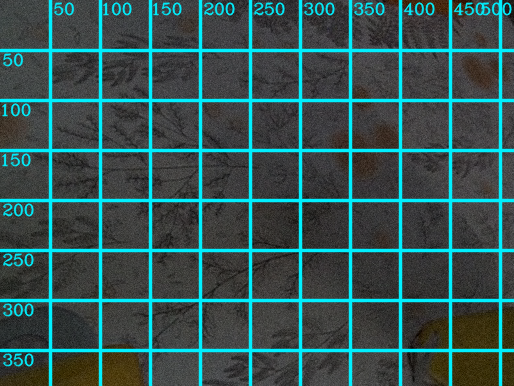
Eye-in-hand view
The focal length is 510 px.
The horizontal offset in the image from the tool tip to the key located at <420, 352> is 3.0 centimeters to the right.
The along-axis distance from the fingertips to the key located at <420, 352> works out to 5.3 centimeters.
